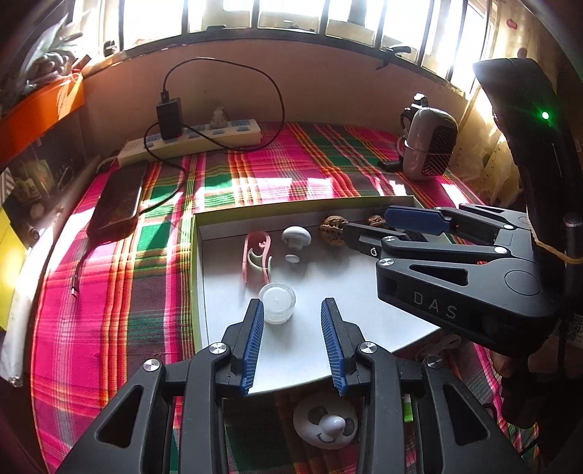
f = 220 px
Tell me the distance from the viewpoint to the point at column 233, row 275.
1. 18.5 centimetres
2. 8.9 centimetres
1
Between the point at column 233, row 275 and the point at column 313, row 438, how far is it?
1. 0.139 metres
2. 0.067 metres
1
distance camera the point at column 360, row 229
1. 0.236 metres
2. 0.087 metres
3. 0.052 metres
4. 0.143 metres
4
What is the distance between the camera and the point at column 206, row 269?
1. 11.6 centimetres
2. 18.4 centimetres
2
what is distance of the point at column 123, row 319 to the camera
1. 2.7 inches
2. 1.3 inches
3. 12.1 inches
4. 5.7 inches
4
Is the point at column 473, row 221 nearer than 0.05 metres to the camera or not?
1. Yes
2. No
2
